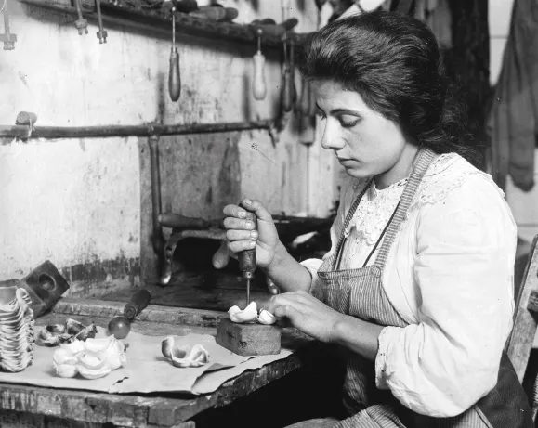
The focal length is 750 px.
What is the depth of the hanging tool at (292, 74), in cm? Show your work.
Opposite edges: (290, 42), (293, 105)
Actual span parallel to the image plane: about 38.4 cm
Span in pixels = sqrt((293 - 290)^2 + (105 - 42)^2) = 63 px
Depth = focal length * actual span / span in pixels = 750 * 38.4 / 63 = 457.1 cm
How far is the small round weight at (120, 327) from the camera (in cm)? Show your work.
Opposite edges: (119, 315), (119, 339)
Actual span parallel to the image plane: about 6.4 cm
Span in pixels = 339 - 315 = 24 px
Depth = focal length * actual span / span in pixels = 750 * 6.4 / 24 = 200.0 cm
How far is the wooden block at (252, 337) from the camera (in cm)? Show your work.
Opposite edges: (215, 334), (280, 343)
Actual span parallel to the image plane: about 16.6 cm
Span in pixels = sqrt((280 - 215)^2 + (343 - 334)^2) = 66 px
Depth = focal length * actual span / span in pixels = 750 * 16.6 / 66 = 188.6 cm
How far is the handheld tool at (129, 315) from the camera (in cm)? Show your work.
Opposite edges: (145, 289), (113, 336)
Actual span parallel to the image plane: about 17.3 cm
Span in pixels = sqrt((145 - 113)^2 + (336 - 289)^2) = 57 px
Depth = focal length * actual span / span in pixels = 750 * 17.3 / 57 = 227.6 cm
